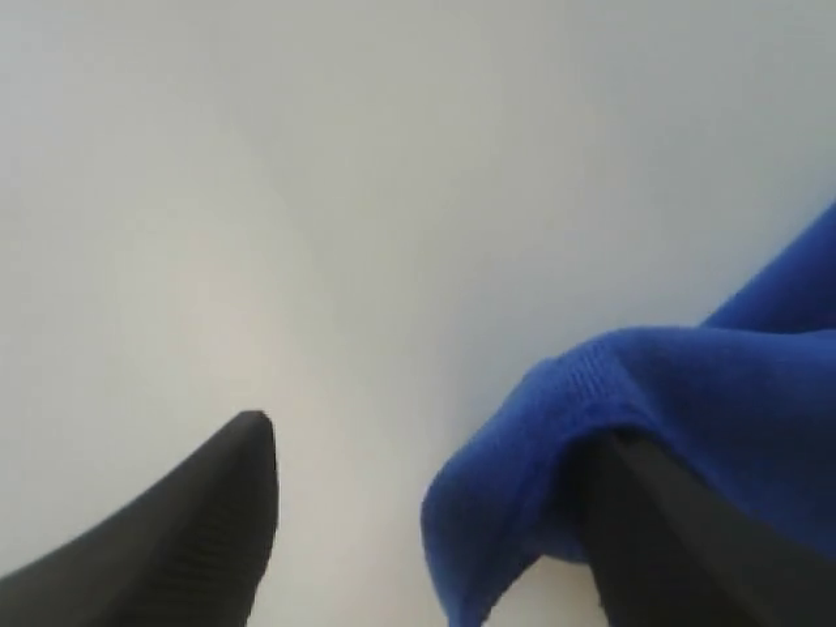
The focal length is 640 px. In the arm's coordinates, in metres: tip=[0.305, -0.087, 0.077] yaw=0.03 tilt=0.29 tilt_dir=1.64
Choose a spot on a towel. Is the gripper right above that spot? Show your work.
Towel: at (736, 391)
Where the gripper would land: (424, 386)
Error right in the picture ≈ 0.062 m
Error up in the picture ≈ 0.009 m
Picture right, in the arm's axes = (cos(yaw), sin(yaw)) = (cos(0.03), sin(0.03)) = (1.000, 0.030)
Picture up, in the arm's axes = (-sin(yaw), cos(yaw)) = (-0.030, 1.000)
Move = error right * picture right + error up * picture up = 0.062 * (1.000, 0.030) + 0.009 * (-0.030, 1.000) = (0.062, 0.011) m
Goal = tip + move = (0.305, -0.087) + (0.062, 0.011) = (0.367, -0.076) m
Length of the move = sqrt(0.062^2 + 0.011^2) = 0.063 m
Lined up (within 0.02 m)? 0.063 >= 0.02, so no
